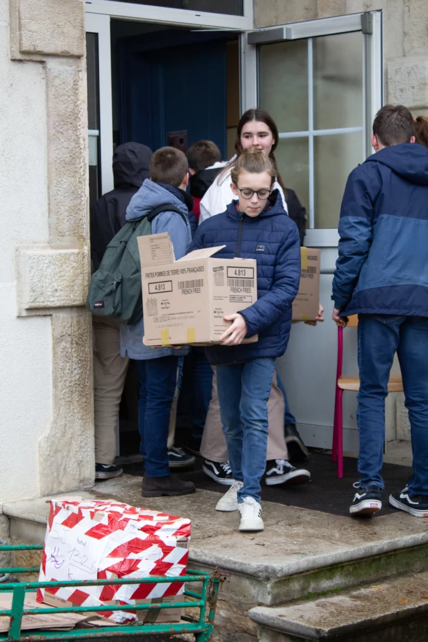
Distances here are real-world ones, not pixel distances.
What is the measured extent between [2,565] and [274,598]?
2.22 m

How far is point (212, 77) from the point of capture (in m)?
12.5

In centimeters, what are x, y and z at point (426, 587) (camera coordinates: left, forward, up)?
(-86, 678, -108)

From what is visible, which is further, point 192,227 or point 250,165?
point 192,227

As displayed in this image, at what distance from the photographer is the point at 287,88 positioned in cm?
1087

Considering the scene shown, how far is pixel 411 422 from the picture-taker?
25.2 feet

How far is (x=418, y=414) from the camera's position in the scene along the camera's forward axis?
298 inches

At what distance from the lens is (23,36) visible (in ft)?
26.2

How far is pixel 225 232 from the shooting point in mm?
7434

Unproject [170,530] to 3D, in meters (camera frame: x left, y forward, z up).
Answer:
(0.16, 6.28, -0.78)

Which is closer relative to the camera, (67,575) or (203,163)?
(67,575)

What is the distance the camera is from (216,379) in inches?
312

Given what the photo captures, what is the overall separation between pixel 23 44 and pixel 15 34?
6cm

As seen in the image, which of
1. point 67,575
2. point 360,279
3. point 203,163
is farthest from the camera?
point 203,163

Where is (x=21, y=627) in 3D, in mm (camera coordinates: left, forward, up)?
(633, 5518, -1007)

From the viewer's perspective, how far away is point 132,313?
8.23 m

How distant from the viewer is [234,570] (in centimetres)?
642

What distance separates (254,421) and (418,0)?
383 centimetres

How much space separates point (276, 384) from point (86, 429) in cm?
110

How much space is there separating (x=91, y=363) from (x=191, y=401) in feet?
11.6

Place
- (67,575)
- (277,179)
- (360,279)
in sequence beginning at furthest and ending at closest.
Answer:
(277,179) → (360,279) → (67,575)

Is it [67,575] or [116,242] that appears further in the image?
[116,242]

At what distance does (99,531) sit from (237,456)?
161cm
